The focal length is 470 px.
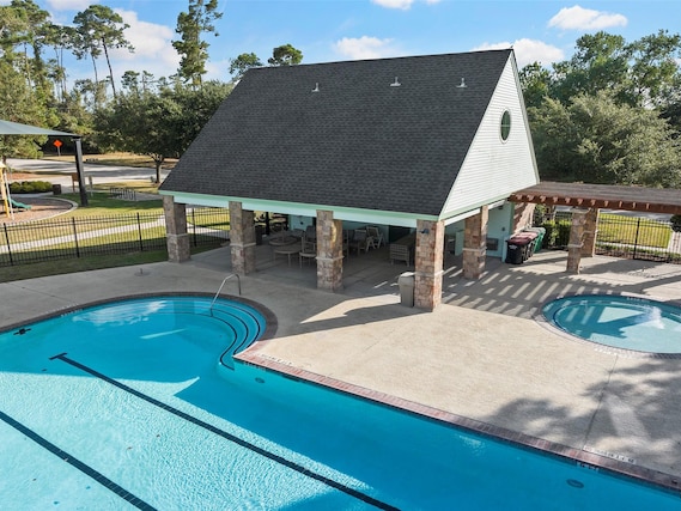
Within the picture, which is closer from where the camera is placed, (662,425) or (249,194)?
(662,425)

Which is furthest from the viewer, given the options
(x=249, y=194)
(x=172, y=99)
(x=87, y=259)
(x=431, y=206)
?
(x=172, y=99)

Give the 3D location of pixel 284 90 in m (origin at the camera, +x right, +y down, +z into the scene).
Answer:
(-2.45, -7.23, 20.78)

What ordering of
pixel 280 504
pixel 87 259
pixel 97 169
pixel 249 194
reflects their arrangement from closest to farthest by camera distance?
pixel 280 504
pixel 249 194
pixel 87 259
pixel 97 169

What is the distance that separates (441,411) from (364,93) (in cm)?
1325

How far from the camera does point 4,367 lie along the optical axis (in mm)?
11794

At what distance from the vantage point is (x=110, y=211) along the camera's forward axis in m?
31.3

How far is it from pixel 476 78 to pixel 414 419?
12.2 meters

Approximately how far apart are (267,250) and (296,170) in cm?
604

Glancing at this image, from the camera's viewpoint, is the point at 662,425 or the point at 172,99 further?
the point at 172,99

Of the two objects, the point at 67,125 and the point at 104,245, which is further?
the point at 67,125

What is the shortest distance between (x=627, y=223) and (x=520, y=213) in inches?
440

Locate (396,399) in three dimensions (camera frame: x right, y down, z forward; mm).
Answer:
(1152, 2930, 9627)

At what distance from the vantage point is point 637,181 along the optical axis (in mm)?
26250

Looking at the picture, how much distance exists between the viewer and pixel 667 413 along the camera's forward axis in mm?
8989

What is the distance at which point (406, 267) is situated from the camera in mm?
18946

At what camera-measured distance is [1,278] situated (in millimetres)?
17781

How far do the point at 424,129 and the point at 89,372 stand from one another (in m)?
12.1

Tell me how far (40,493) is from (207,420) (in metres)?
2.87

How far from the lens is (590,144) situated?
85.2 feet

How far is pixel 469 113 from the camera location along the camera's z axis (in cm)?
1541

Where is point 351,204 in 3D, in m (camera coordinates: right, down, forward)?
(0.34, -1.58, 14.50)

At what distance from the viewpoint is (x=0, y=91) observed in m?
41.1
